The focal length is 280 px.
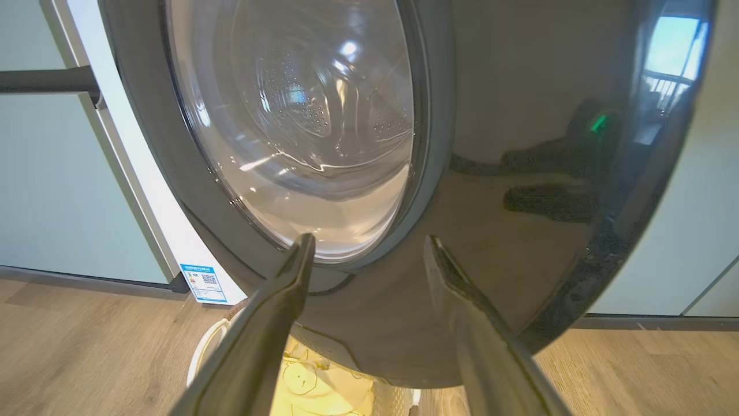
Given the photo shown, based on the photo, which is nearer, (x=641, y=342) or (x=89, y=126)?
(x=89, y=126)

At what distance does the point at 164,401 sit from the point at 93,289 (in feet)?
1.298

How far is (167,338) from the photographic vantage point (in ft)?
1.881

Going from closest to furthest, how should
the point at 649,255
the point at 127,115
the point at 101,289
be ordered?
1. the point at 127,115
2. the point at 649,255
3. the point at 101,289

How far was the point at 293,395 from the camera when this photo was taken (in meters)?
0.416

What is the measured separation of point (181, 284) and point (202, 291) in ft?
0.274

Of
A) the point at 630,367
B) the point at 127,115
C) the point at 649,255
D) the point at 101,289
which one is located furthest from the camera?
the point at 101,289

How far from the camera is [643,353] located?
22.36 inches

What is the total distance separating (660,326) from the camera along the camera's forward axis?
0.613 meters

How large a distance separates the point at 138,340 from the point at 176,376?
0.137 m

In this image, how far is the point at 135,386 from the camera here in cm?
49.3

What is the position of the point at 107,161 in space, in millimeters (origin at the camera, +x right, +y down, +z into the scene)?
(-395, -64, 413)

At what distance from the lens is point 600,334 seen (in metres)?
0.605

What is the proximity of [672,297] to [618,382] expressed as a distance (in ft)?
0.636

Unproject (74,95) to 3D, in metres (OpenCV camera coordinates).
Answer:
(-0.393, -0.145, 0.356)

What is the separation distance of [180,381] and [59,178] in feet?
1.340

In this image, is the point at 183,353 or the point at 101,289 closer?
the point at 183,353

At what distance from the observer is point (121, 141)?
1.302ft

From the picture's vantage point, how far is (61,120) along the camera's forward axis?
378mm

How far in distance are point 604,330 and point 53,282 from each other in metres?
1.339

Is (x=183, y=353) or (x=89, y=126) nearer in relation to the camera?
(x=89, y=126)

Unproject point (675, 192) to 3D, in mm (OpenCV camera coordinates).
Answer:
(442, -16, 387)

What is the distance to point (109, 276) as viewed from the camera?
0.579 m
